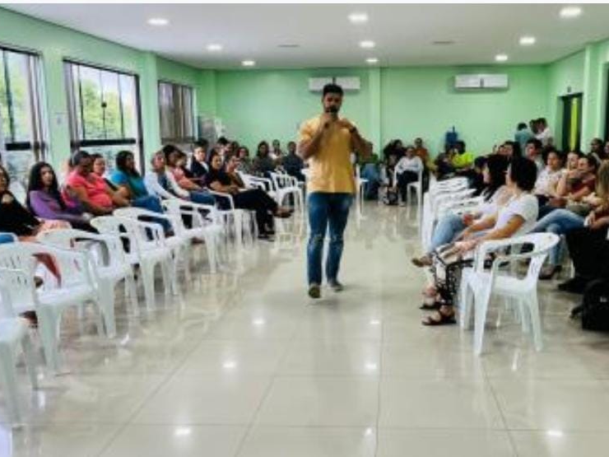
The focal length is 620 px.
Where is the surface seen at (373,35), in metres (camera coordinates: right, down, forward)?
(0.94, -2.63, 8.39)

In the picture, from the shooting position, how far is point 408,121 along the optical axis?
42.9 ft

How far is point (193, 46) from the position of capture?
9379mm

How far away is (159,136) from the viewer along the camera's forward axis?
10203mm

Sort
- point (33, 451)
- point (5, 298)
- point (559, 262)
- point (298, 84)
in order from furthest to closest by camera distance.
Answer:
point (298, 84), point (559, 262), point (5, 298), point (33, 451)

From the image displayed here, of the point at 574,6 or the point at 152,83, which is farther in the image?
the point at 152,83

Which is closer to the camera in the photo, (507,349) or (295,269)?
(507,349)

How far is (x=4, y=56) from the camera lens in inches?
262

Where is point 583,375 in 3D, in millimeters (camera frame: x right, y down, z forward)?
(1326, 702, 2870)

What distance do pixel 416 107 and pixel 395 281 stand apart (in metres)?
8.85

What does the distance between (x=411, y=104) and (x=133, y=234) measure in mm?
9739

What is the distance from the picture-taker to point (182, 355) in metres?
3.30

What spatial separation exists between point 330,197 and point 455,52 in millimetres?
7130

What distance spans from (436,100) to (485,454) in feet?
37.7

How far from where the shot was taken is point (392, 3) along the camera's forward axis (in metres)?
6.26

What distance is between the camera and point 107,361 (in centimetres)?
324

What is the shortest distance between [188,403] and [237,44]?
24.4ft

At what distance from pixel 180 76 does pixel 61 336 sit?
29.1ft

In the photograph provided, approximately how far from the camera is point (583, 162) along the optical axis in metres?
5.49

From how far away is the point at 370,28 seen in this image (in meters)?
7.74

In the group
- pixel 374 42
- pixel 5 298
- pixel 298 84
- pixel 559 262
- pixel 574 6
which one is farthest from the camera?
pixel 298 84

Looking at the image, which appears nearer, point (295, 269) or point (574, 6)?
point (295, 269)

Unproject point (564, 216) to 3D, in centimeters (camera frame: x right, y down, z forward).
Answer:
(197, -9, 456)
